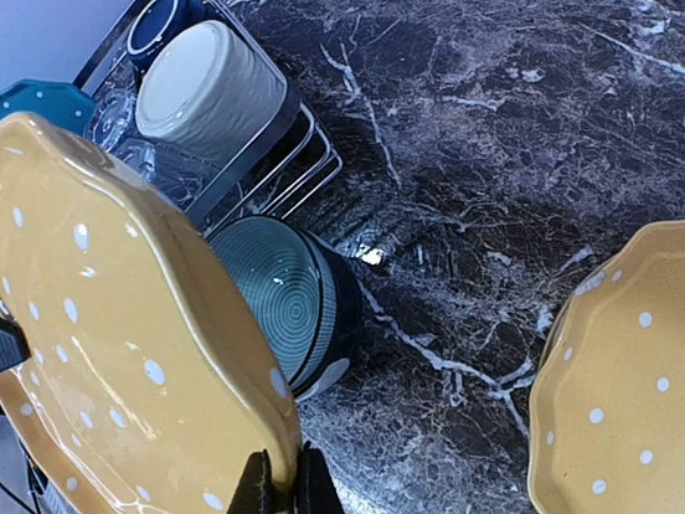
If this photo were printed mirror-reversed across a two-page spread, which page would the cream bird-patterned plate at (144, 397) be on, left or right?
(A) right (B) left
Answer:
(A) right
For someone facing the lens head-on, which arm, left or right, could reach the cream bird-patterned plate at (144, 397) without crossing their body?
(A) left (B) right
Answer:
(B) right
